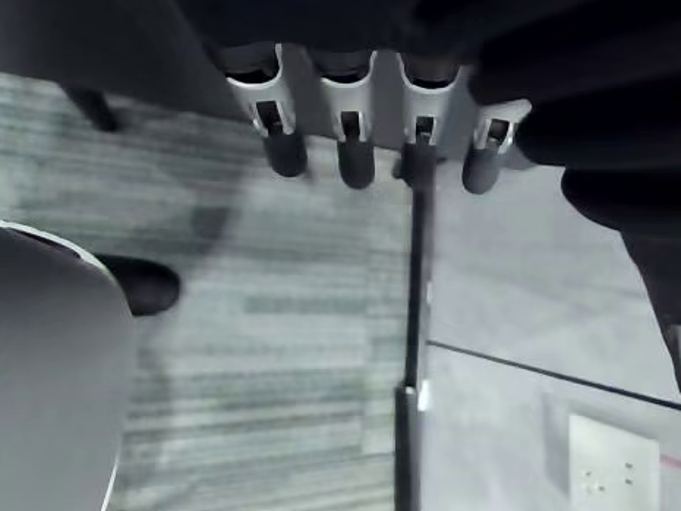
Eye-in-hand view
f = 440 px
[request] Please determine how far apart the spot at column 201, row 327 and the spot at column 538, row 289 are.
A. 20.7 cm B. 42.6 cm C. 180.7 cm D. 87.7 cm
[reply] B. 42.6 cm
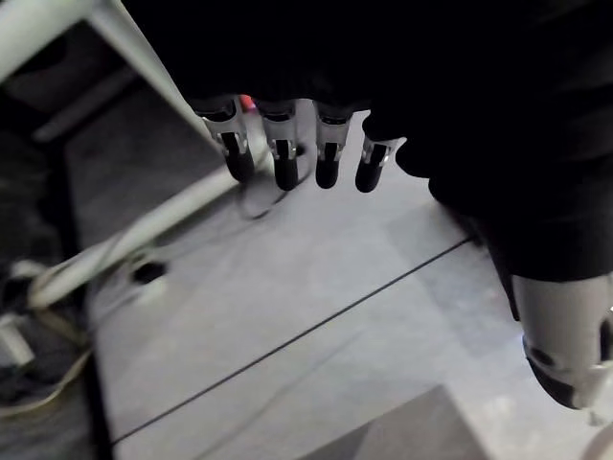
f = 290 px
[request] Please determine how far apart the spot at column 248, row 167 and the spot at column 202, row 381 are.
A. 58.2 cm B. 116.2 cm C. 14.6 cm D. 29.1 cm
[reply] A. 58.2 cm
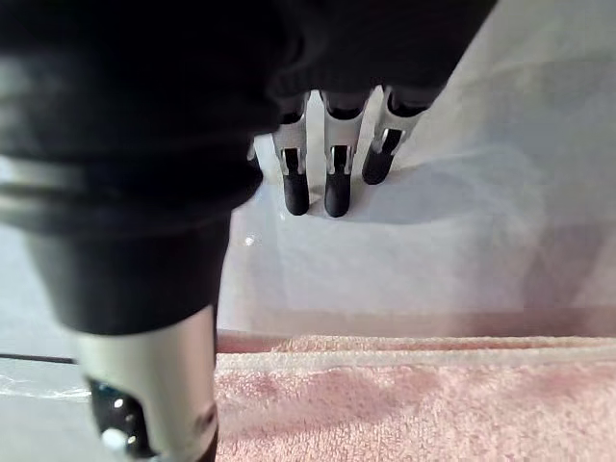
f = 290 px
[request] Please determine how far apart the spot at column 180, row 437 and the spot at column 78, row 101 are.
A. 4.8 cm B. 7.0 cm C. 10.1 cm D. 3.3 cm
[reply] B. 7.0 cm
